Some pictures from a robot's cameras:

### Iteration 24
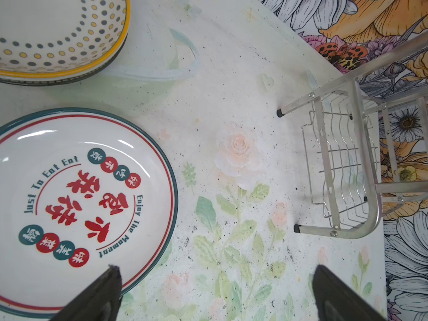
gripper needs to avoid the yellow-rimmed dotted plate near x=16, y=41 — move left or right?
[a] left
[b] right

[b] right

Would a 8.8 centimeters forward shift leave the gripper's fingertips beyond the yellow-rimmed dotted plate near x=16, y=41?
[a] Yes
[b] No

[b] No

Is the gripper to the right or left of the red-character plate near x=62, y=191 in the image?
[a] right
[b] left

[a] right


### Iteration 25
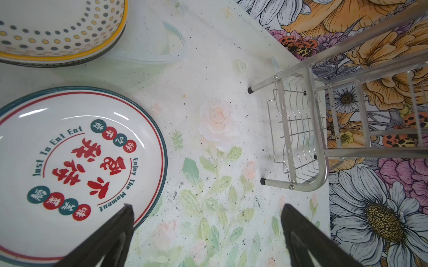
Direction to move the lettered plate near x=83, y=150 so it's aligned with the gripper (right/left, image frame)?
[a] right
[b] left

[a] right

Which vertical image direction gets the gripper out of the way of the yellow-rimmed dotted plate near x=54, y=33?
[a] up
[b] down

[b] down

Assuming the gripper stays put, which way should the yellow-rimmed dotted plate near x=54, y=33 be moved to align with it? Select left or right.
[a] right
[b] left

[a] right

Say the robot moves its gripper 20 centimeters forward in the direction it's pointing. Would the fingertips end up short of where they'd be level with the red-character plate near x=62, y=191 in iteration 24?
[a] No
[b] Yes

[a] No

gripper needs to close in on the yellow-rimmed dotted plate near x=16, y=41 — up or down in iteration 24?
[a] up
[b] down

[a] up

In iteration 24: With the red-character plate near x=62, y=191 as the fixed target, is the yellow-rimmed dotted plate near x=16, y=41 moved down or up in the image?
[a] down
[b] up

[a] down

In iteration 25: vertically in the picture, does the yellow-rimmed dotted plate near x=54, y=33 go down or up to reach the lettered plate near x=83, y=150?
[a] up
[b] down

[b] down

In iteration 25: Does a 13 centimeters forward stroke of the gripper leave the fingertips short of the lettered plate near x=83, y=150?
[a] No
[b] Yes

[a] No

